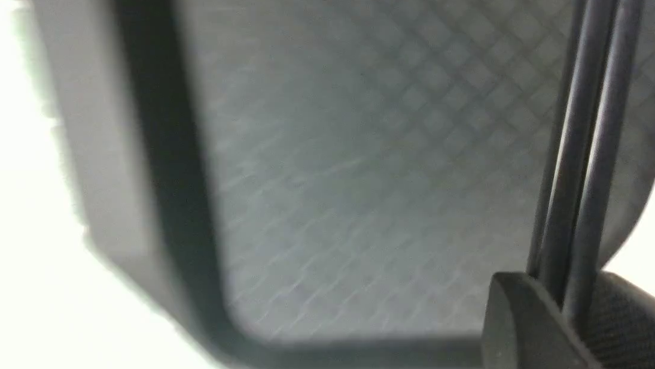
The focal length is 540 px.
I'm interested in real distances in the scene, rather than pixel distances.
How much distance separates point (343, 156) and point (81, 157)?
0.084 meters

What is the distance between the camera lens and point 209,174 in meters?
0.192

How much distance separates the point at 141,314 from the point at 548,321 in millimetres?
168

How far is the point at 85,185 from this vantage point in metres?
0.171

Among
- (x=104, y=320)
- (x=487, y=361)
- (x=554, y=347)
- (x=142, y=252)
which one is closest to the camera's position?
(x=554, y=347)

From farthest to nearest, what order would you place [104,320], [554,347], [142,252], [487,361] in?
[104,320] → [142,252] → [487,361] → [554,347]

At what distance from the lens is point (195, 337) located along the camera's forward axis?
0.205m

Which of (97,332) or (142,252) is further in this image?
(97,332)

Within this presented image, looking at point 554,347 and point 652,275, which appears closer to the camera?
point 554,347

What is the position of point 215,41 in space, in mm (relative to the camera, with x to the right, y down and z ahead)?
(-37, -47, 178)

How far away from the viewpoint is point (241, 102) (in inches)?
7.29

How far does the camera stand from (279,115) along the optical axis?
0.612ft

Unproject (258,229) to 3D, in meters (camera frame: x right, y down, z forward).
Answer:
(-0.025, 0.017, 0.201)

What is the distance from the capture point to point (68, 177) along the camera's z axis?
0.562ft

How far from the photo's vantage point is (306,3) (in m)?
0.172

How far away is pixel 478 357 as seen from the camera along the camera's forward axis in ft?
0.702

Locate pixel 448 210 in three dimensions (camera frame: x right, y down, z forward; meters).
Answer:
(0.044, 0.009, 0.196)

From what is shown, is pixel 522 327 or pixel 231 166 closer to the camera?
pixel 522 327

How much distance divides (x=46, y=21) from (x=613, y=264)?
203mm

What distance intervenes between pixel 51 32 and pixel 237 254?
9.5 cm

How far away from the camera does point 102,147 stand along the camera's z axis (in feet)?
0.546

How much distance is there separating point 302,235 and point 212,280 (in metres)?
0.037

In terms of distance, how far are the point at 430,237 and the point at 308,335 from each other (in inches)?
2.46
